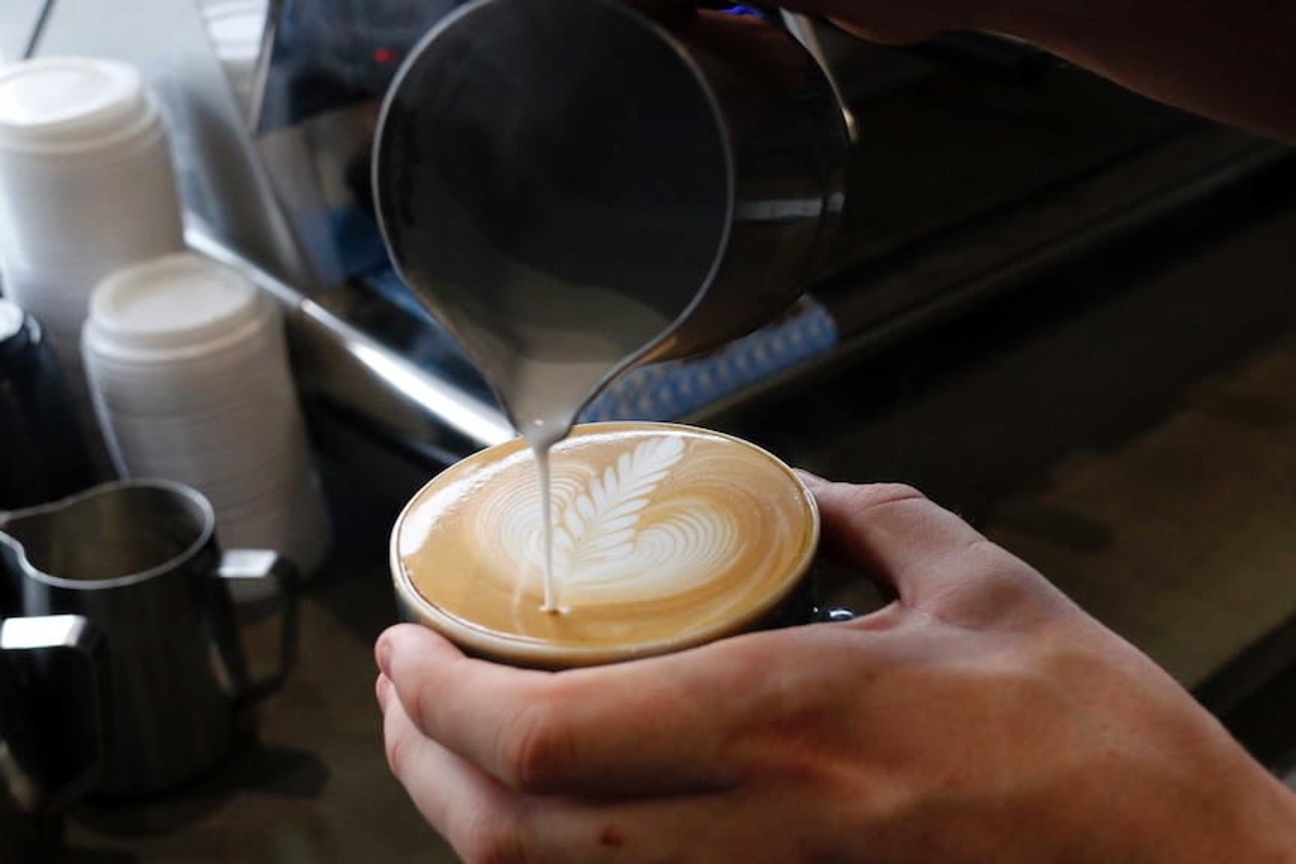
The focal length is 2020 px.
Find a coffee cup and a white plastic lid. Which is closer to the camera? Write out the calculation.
Coffee cup: pixel (611, 544), depth ≈ 57.1 cm
White plastic lid: pixel (173, 304), depth ≈ 81.9 cm
Comparison: 57.1 < 81.9
Closer: coffee cup
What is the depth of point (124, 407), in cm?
80.9
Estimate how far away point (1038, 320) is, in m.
0.954
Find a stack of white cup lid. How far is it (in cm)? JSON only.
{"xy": [206, 397], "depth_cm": 80.5}
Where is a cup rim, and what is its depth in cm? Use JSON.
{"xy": [599, 652], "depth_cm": 50.9}
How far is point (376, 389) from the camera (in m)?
0.803
